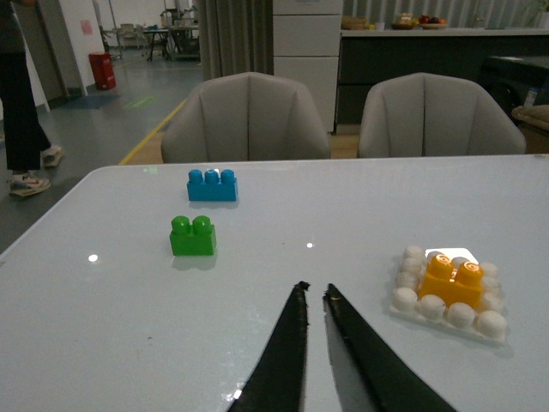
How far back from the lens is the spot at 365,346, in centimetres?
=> Somewhere near 7.3 centimetres.
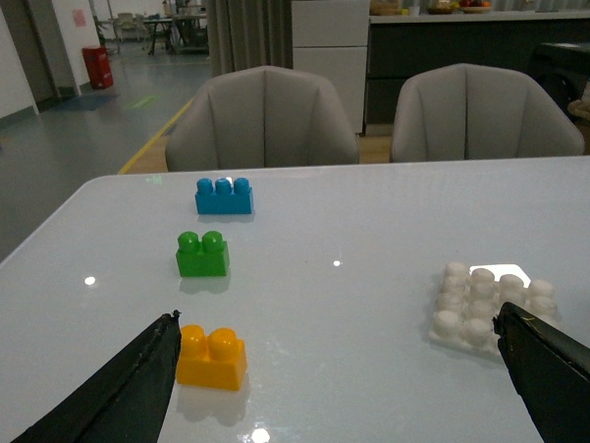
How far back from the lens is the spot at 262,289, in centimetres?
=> Somewhere near 51.8 centimetres.
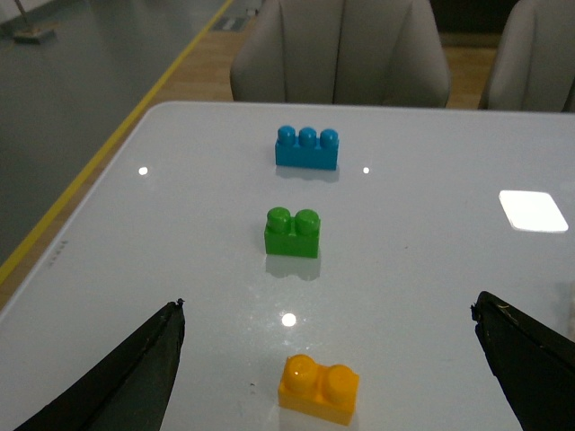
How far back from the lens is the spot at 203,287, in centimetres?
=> Somewhere near 42.2 centimetres.
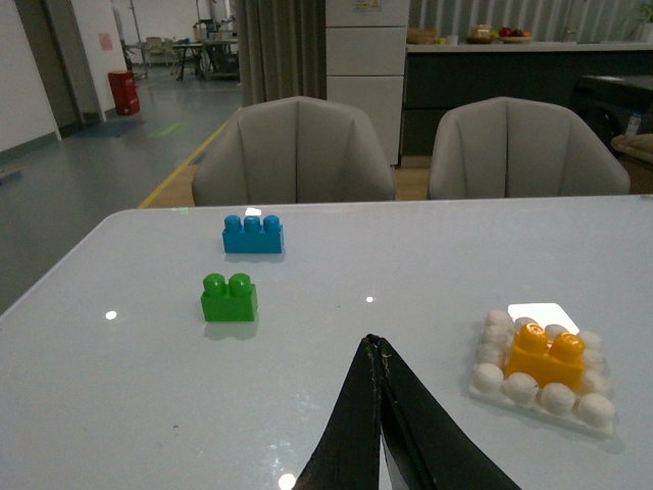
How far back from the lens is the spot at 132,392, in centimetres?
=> Somewhere near 43.5 centimetres.
